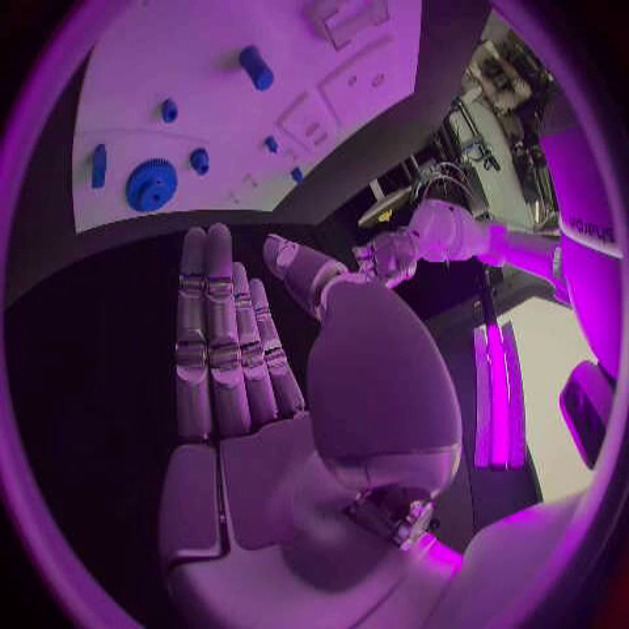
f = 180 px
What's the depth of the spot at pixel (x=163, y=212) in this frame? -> 183 mm
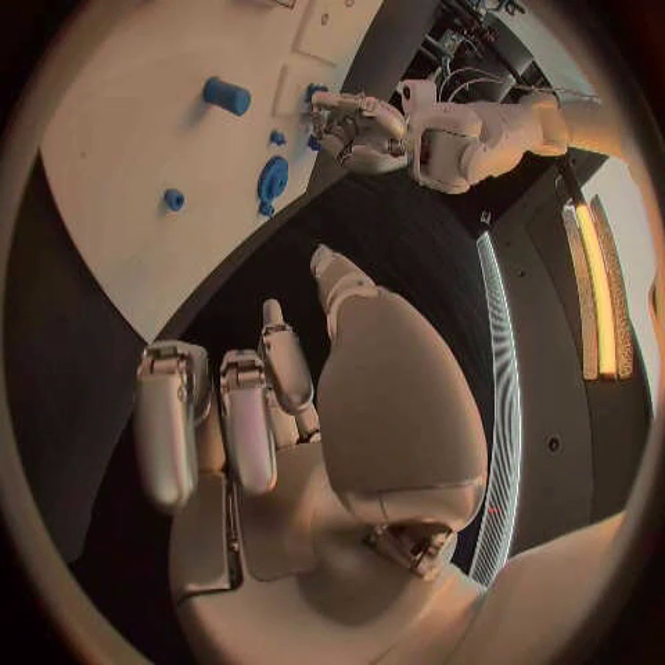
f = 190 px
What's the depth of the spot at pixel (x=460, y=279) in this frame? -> 1308 mm
